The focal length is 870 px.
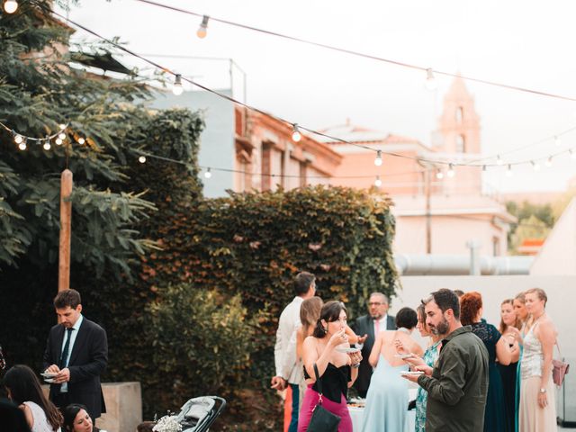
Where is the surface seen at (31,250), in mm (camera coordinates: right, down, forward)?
(-3390, 457, 11414)

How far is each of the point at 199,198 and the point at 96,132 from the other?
2.49m

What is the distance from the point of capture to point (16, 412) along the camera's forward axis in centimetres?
311

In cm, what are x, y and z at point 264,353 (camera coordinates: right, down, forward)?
(-33, 192, 1211)

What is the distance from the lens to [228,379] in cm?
1198

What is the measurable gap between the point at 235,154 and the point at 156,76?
878cm

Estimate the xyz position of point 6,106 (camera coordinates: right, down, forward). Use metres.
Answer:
(-3.32, -1.29, 10.21)

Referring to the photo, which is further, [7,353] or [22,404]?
[7,353]

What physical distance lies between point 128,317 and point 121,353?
20.8 inches

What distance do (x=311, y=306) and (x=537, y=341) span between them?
2658mm

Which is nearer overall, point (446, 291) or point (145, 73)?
point (446, 291)

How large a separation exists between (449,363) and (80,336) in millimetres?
3791

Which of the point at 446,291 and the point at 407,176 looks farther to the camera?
the point at 407,176

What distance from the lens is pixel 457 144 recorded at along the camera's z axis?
76.2m

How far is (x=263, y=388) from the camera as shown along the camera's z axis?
1200cm

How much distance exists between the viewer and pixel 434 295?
5.67 m

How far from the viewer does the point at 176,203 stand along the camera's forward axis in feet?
42.2

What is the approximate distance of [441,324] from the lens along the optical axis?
566cm

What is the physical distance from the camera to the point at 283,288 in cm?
1215

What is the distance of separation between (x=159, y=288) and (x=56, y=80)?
3.25m

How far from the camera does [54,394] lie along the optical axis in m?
7.88

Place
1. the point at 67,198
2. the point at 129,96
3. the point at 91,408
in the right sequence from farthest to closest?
the point at 129,96, the point at 67,198, the point at 91,408

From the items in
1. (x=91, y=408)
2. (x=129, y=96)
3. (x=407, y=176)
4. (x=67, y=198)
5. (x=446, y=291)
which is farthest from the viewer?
(x=407, y=176)
